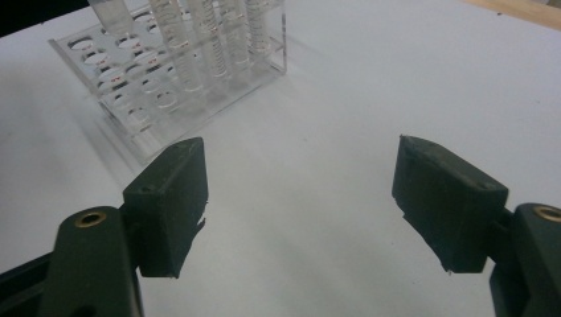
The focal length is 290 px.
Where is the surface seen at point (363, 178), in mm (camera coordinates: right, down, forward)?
(58, 14, 203)

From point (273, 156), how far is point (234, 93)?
0.08 m

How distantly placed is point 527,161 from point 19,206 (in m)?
0.36

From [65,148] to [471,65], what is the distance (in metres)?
0.37

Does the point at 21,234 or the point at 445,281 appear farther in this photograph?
the point at 21,234

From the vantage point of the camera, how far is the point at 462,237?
0.07m

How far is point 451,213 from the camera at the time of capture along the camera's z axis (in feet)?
0.24

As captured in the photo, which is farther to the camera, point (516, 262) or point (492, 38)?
point (492, 38)

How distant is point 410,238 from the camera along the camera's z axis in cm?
17.6

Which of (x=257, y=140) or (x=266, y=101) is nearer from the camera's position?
(x=257, y=140)

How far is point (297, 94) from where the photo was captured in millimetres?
259

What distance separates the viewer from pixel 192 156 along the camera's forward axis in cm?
8.8

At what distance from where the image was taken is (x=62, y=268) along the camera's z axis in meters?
0.05

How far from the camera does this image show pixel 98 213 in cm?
6.9

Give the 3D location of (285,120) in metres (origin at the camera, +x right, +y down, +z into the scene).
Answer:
(0.004, -0.031, 0.240)

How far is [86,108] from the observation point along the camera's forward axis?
0.26 meters

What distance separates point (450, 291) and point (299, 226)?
0.297 ft
